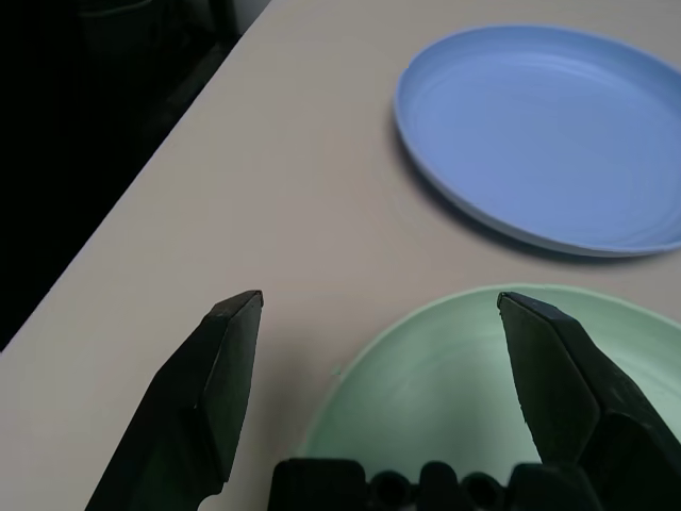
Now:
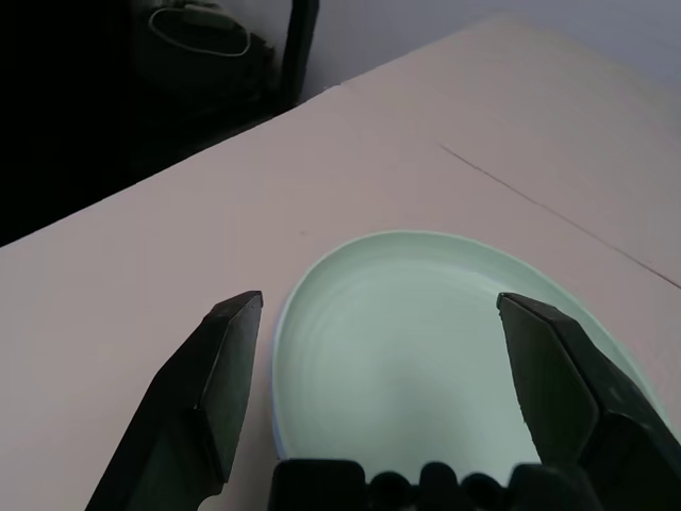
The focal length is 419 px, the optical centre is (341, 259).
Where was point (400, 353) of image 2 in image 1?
[503, 115]
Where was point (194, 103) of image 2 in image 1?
[130, 67]
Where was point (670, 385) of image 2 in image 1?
out of view
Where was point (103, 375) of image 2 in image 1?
[290, 207]
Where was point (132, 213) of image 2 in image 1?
[219, 100]
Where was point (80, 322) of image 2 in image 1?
[244, 182]
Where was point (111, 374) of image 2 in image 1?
[295, 205]
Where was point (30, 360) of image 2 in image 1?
[229, 217]
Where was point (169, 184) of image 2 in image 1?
[231, 70]
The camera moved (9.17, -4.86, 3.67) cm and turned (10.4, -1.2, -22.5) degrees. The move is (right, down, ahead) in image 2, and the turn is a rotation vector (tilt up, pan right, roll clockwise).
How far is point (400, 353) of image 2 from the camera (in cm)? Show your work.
Same point in image 1: (503, 115)
Lens distortion: small
Without the rotation = (503, 115) rotated by (-10.4, 1.2, 22.5) degrees = (535, 265)
Parallax in x = 535 - 400 = 135 px
Pixels from centre = 535 - 341 = 194 px
Depth = (focal length × move right - pixels from centre × move ahead) / parallax = (419 × 9.17 - 194 × 3.67) / 135 = (3842.23 - 711.98) / 135 = 3130.25 / 135 = 23.2 cm
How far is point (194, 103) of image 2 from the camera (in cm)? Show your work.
Same point in image 1: (130, 67)
Lens distortion: small
Without the rotation = (130, 67) rotated by (-10.4, 1.2, 22.5) degrees = (224, 95)
Parallax in x = 224 - 194 = 30 px
Pixels from centre = 224 - 341 = -117 px
Depth = (focal length × move right - pixels from centre × move ahead) / parallax = (419 × 9.17 - (-117) × 3.67) / 30 = (3842.23 - (-429.39)) / 30 = 4271.62 / 30 = 142.4 cm
